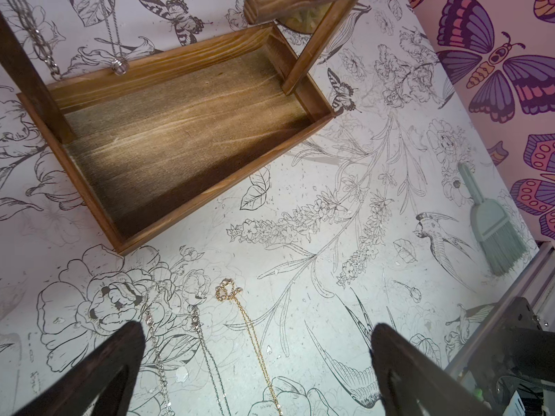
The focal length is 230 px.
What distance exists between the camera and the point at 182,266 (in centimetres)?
23.1

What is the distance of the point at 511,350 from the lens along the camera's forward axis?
0.389 m

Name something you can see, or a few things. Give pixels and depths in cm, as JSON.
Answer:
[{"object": "desk", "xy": [315, 162], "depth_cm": 34.0}, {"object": "small gold pendant", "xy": [229, 289], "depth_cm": 24.6}]

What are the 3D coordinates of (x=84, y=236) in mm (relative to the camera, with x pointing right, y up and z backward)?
(-177, -25, -200)

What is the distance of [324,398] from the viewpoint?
26.5 cm

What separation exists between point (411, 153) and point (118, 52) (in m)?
0.473

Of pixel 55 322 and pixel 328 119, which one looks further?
pixel 328 119

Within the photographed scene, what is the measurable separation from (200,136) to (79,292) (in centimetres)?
18.6

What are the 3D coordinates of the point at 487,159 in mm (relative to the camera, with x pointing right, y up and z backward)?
(461, 101, -554)

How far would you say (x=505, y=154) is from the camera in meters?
0.582

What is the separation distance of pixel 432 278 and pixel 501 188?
0.323 meters

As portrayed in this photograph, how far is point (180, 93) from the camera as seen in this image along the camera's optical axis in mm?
271

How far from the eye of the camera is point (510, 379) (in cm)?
38.2

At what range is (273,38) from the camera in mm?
327

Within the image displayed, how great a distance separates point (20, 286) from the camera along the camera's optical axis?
0.174 meters

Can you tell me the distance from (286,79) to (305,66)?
0.036 m

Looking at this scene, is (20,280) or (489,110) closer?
(20,280)

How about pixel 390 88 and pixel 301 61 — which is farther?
pixel 390 88
